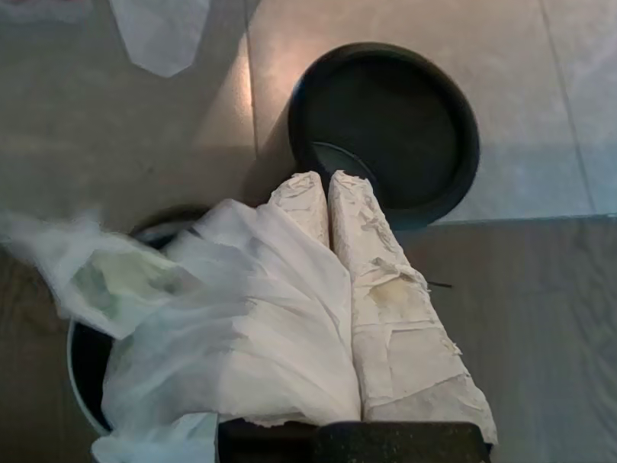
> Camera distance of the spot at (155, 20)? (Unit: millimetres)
Maybe 825 millimetres.
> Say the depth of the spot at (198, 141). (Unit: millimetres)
795 millimetres or so.
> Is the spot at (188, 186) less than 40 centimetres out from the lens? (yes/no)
No
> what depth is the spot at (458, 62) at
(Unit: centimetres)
About 95.3 centimetres from the camera.
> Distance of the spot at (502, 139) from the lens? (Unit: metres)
It's roughly 0.935 metres from the lens.
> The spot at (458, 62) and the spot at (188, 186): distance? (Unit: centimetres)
About 57.1 centimetres.
